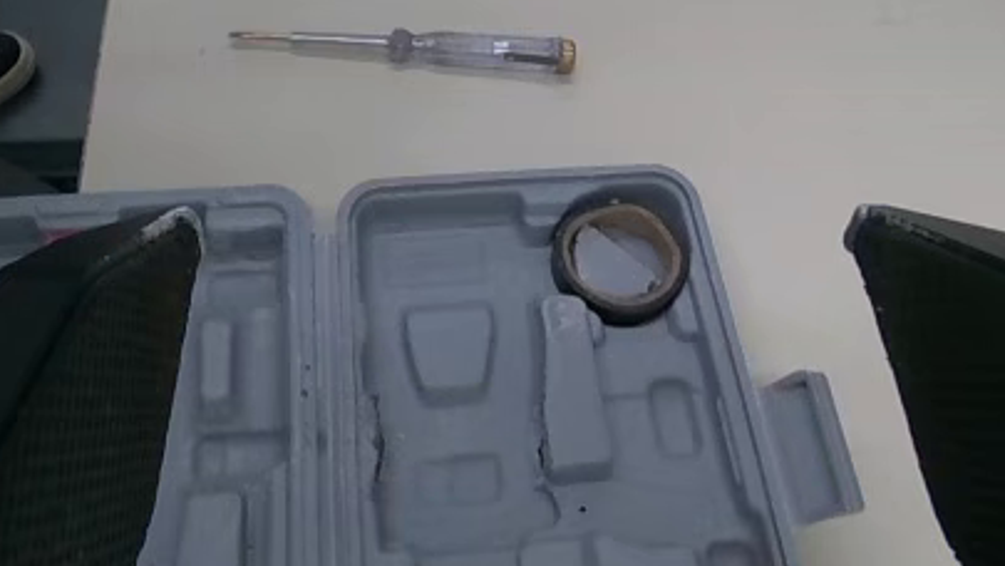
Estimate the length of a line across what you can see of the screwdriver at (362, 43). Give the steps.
Real span: about 13.2 cm
Edge pixels: (231, 35), (573, 56)
Apparent span = sqrt((573 - 231)^2 + (56 - 35)^2) = 343 px
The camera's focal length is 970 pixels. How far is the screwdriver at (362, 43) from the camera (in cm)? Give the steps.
Distance = focal length * real span / apparent span = 970 * 13.2 / 343 = 37.3 cm
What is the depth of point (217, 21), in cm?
38.2
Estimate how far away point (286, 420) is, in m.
0.286
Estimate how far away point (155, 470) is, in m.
0.091
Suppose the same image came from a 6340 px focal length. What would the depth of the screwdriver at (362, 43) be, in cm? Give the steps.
Distance = focal length * real span / apparent span = 6340 * 13.2 / 343 = 244.0 cm
